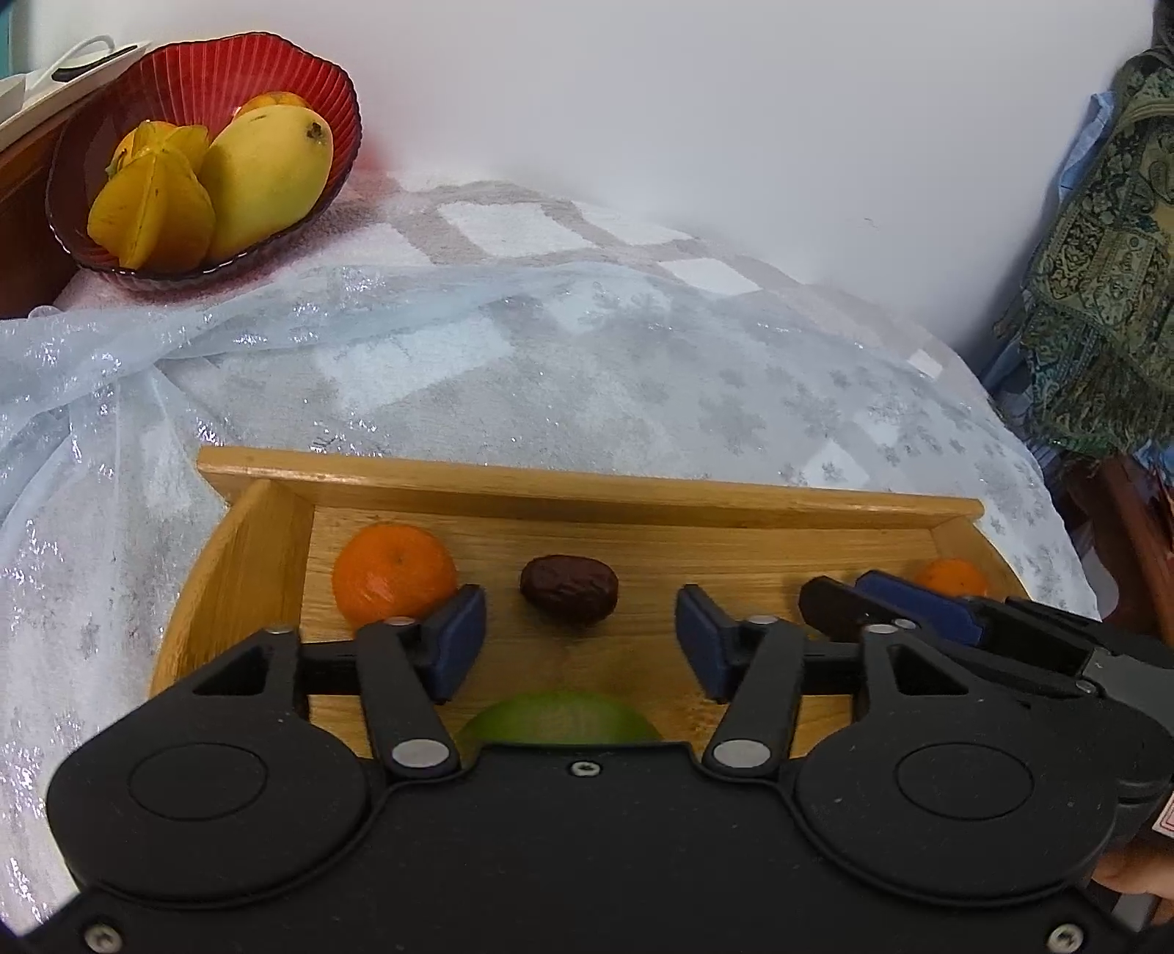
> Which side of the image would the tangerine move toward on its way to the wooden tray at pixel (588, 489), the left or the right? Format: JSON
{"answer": "right"}
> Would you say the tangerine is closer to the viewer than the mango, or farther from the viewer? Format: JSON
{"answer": "closer"}
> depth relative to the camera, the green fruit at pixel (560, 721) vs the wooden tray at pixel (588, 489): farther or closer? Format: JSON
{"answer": "closer"}
